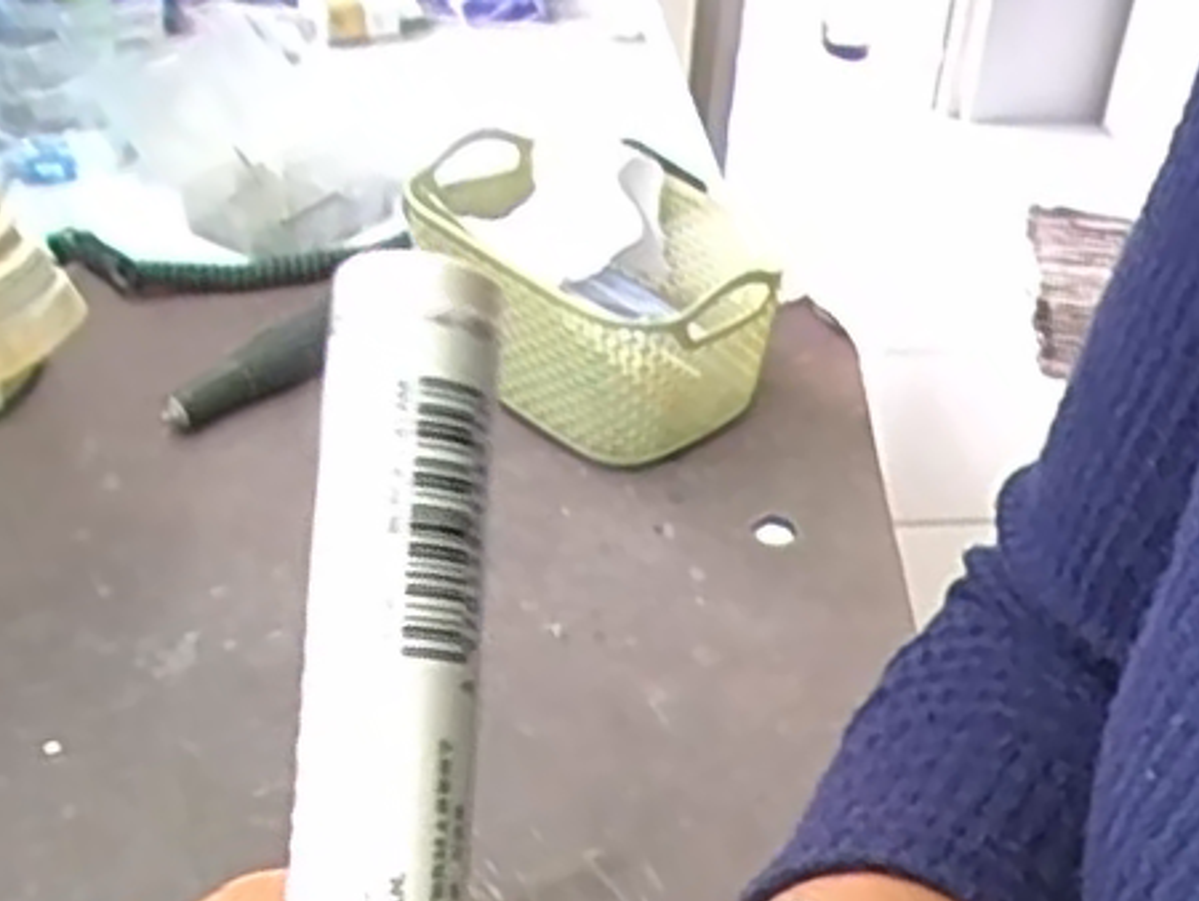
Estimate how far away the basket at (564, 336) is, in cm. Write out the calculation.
Edges: (414, 244), (754, 244)
Physical size: about 15.5 cm
Size in the image = 754 - 414 = 340 px
Focal length: about 1530 px
Depth = focal length * physical size / size in the image = 1530 * 15.5 / 340 = 69.8 cm
